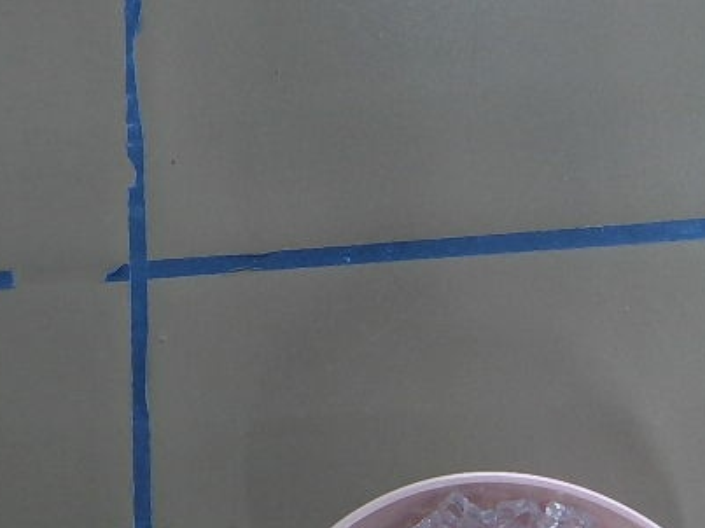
> What depth would a depth sensor at the camera report for pixel x=126, y=502? Use mm. Tell me briefly.
Somewhere near 427 millimeters.
> What depth would a depth sensor at the camera report for pixel x=0, y=118? Use mm. Tell me briefly.
Somewhere near 451 millimeters.
> What depth would a depth sensor at the camera report for pixel x=195, y=319? Use mm. Tell me briefly.
Somewhere near 429 millimeters.
> What depth would a depth sensor at the camera report for pixel x=198, y=287? Use mm. Tell me briefly.
Somewhere near 430 millimeters.
> What depth would a depth sensor at the camera report for pixel x=467, y=448? Use mm. Tell me briefly.
Somewhere near 406 millimeters.
